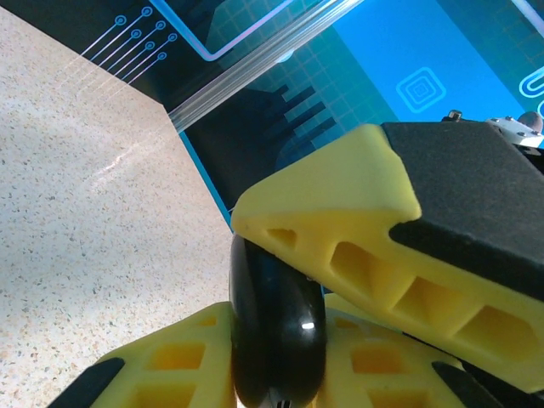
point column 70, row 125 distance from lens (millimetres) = 395
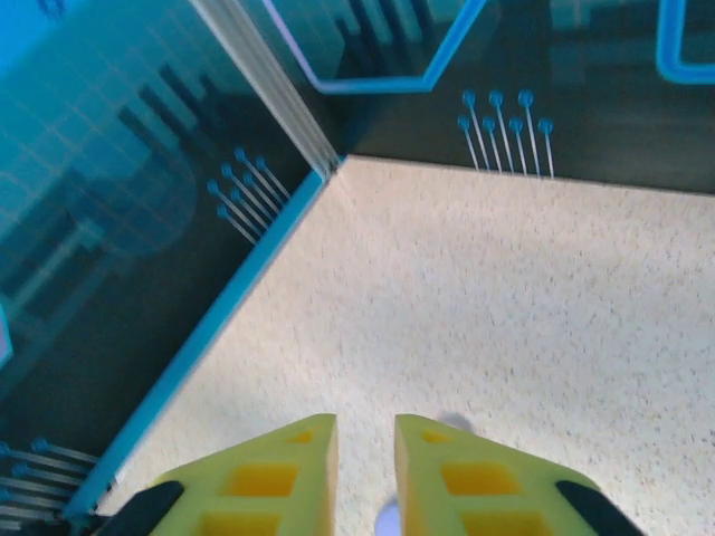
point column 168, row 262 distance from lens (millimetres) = 690
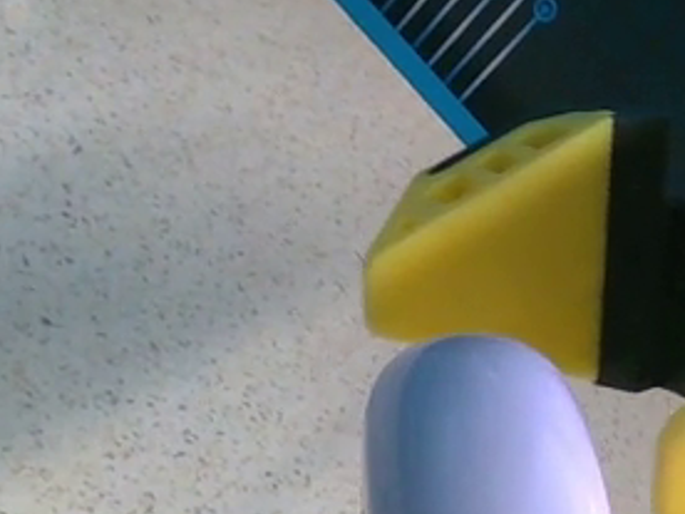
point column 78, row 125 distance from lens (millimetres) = 459
